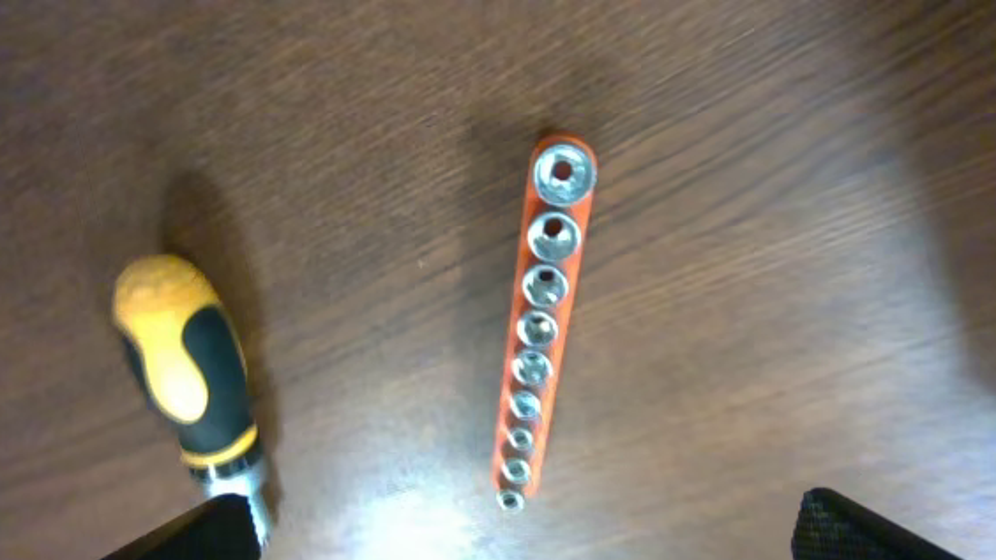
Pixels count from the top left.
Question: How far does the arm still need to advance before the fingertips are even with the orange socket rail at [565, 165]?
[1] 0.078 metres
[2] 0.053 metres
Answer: 1

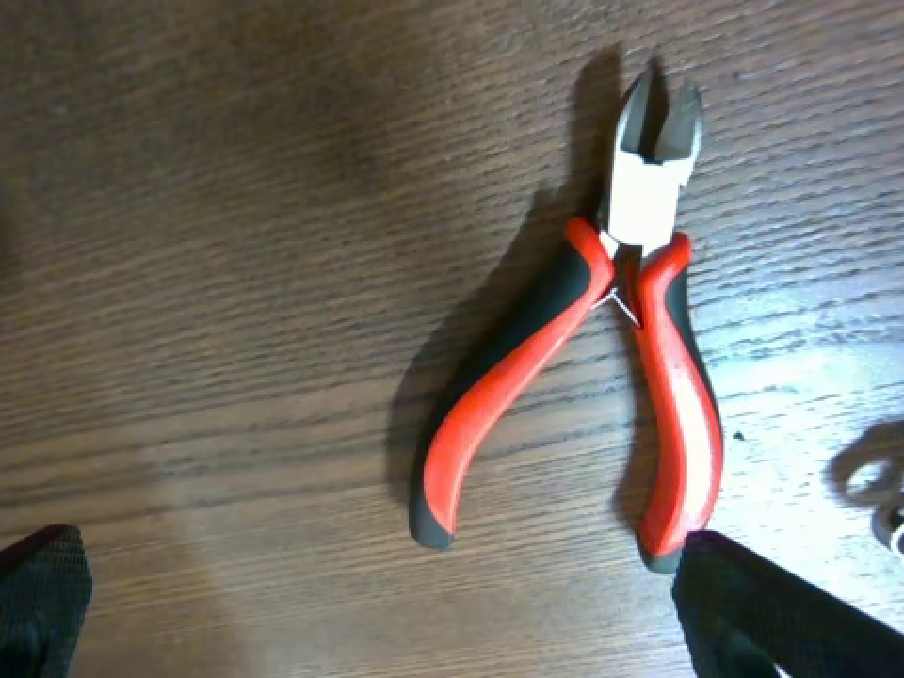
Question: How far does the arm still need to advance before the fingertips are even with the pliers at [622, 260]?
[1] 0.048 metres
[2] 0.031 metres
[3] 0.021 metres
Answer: 1

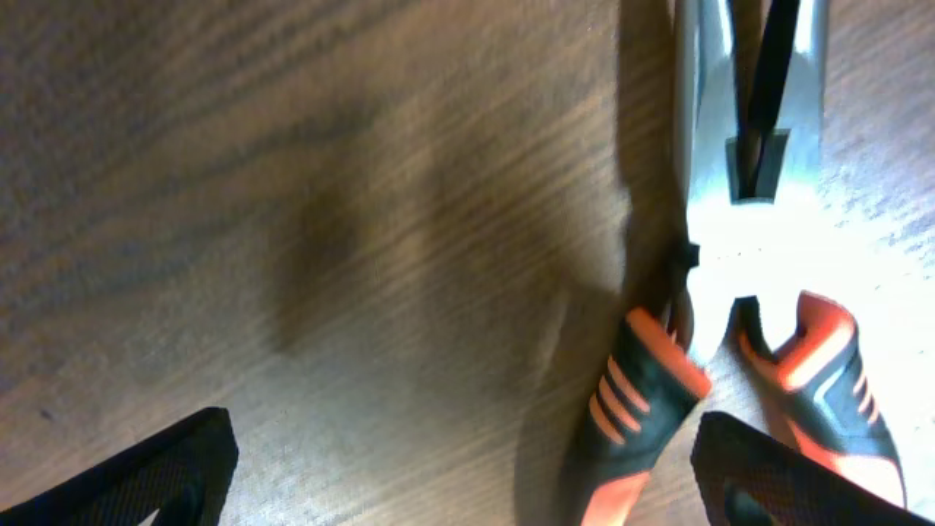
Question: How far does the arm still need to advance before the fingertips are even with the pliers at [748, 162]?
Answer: 0.010 metres

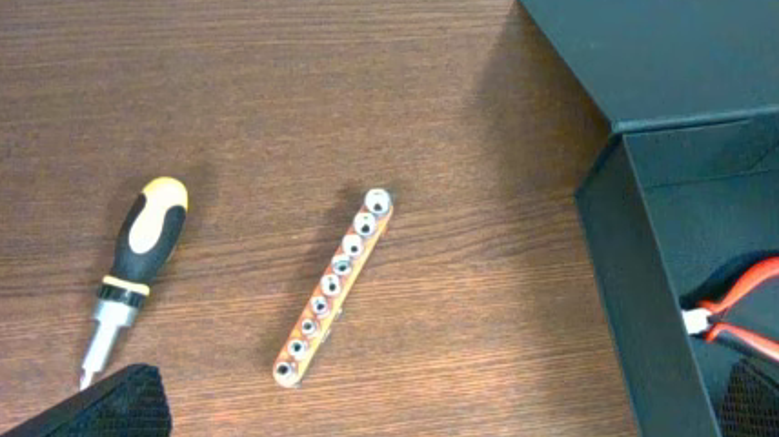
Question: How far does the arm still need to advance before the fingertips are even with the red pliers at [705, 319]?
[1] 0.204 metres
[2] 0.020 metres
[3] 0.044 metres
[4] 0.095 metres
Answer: 1

